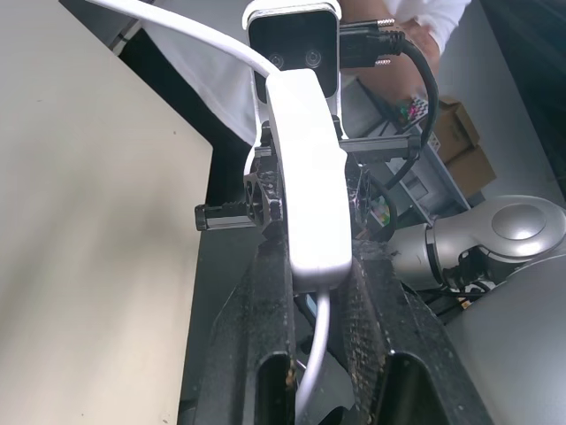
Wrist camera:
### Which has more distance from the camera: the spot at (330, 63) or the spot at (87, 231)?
the spot at (87, 231)

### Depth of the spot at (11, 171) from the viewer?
about 27.6 centimetres

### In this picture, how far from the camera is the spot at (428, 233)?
about 32.0 centimetres

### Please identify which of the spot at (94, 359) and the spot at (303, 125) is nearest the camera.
the spot at (303, 125)

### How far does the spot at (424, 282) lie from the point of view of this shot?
about 31.4 centimetres

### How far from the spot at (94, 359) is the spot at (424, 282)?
about 27.4 centimetres

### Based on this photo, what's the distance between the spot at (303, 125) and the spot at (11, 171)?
about 29.1 centimetres

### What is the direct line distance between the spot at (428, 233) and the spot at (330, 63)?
about 20.9 centimetres

